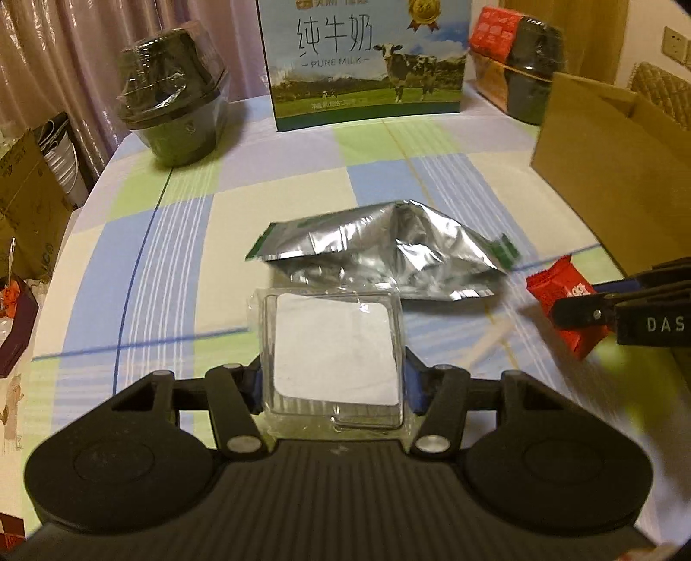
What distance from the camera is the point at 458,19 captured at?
30.5cm

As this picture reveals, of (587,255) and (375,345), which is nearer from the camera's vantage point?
(375,345)

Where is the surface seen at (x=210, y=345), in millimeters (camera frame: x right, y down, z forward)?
(-95, 50, 218)

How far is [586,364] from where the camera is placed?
7.32 inches

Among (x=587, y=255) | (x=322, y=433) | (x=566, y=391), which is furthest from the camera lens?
(x=587, y=255)

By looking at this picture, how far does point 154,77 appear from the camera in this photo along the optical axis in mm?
256

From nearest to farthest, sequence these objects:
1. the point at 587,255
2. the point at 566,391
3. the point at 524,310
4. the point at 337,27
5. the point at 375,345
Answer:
1. the point at 375,345
2. the point at 566,391
3. the point at 524,310
4. the point at 587,255
5. the point at 337,27

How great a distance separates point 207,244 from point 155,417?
9.24 inches

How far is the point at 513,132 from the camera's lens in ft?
1.296

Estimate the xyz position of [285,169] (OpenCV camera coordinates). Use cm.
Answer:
(-6.2, -11.9, 34.4)

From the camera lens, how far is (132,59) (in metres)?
0.236

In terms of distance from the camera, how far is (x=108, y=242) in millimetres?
291

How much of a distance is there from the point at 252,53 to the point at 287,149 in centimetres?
106.2

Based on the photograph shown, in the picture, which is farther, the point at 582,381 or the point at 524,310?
the point at 524,310

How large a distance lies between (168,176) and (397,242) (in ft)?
1.025

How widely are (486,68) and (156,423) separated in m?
0.591

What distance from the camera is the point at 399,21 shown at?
30.4cm

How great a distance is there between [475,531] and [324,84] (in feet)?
1.422

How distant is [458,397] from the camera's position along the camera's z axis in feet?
0.263

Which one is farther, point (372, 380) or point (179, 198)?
point (179, 198)

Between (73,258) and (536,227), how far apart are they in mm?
505

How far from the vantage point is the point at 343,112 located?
1.306 feet

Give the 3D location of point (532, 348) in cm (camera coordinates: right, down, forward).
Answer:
(13.9, 5.3, 20.1)
